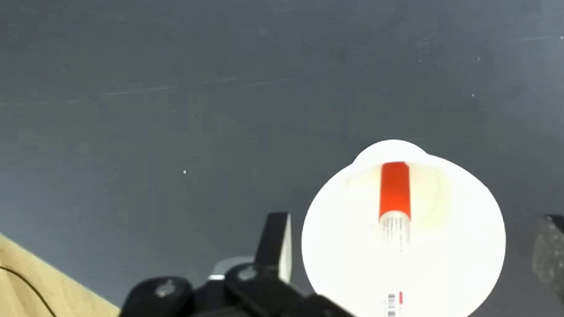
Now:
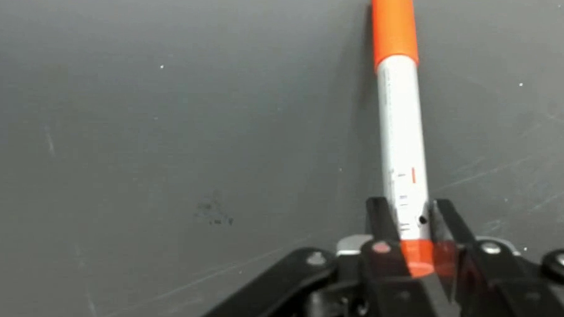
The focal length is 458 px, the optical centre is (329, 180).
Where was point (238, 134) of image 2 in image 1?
out of view
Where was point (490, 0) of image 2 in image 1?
out of view
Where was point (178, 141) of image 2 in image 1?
out of view
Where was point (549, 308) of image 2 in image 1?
on the gripper
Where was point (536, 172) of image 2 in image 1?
out of view
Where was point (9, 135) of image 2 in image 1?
out of view
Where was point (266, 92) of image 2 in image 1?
out of view
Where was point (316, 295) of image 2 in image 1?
on the gripper
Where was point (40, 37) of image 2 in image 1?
out of view
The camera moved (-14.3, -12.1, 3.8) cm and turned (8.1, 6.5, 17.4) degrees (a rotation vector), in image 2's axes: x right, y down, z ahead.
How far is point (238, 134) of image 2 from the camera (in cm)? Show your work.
In image 1: out of view, so can't triangulate
Depth by eye ≈ 23.1 cm
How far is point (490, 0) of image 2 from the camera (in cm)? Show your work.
In image 1: out of view, so can't triangulate
Depth by eye ≈ 23.1 cm
